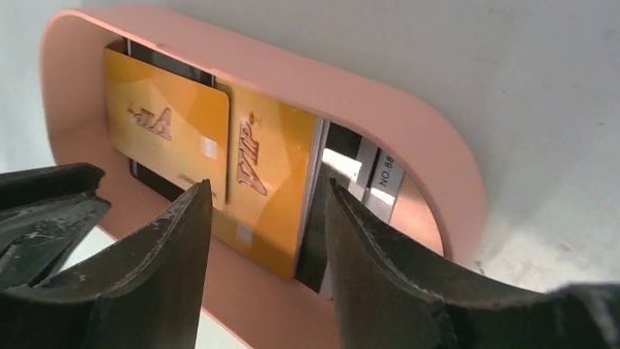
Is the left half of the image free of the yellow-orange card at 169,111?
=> no
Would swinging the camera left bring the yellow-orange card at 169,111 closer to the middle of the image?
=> yes
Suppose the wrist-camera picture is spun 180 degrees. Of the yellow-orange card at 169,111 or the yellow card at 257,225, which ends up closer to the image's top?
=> the yellow card
